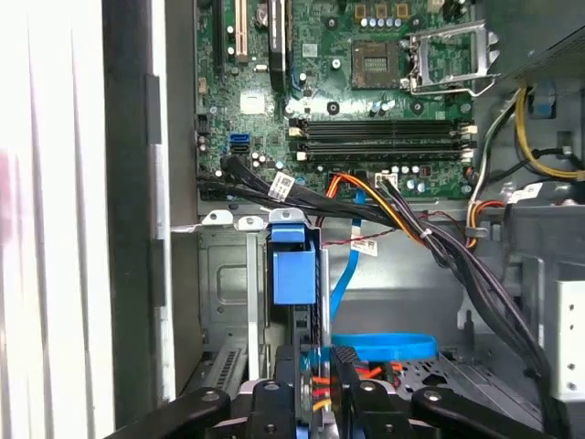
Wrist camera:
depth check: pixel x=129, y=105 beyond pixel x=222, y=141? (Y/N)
N
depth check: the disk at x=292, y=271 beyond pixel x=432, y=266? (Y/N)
N
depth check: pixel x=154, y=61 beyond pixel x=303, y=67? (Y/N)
N
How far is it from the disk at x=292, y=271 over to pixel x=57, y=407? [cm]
31.5 centimetres
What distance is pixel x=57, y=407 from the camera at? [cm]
34.3 centimetres
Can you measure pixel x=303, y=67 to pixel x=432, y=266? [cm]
21.9 centimetres
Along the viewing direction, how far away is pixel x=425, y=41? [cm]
31.7 centimetres
